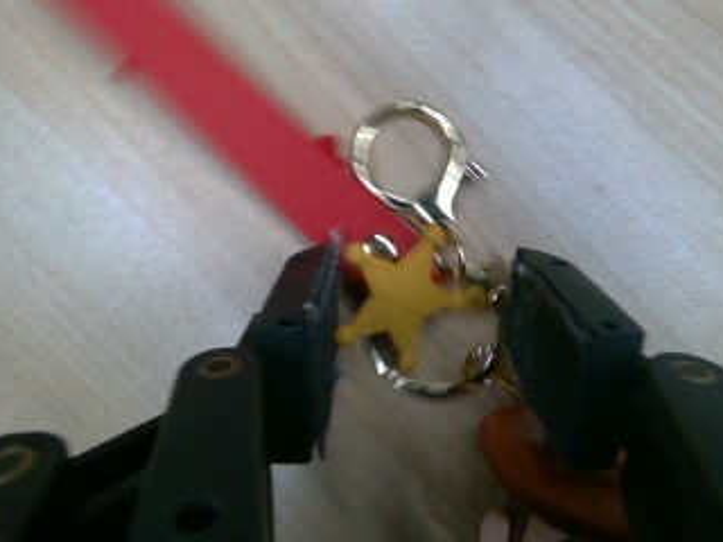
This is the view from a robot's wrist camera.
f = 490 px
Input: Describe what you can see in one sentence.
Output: My two dark gripper fingers are around a keychain with a red strap, a shiny metal clasp and ring, and a yellow star charm, above a pale wood-grain surface, with a brown object partly in view.
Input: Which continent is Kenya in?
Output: Africa
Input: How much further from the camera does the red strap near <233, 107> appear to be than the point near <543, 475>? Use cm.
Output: 2.7cm
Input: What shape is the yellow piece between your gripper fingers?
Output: A five-pointed star
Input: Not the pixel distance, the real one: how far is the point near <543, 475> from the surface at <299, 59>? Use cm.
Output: 9.6cm
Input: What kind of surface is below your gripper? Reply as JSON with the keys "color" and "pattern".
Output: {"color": "pale beige-grey", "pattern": "wood grain"}
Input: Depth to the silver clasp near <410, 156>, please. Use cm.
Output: 10.8cm
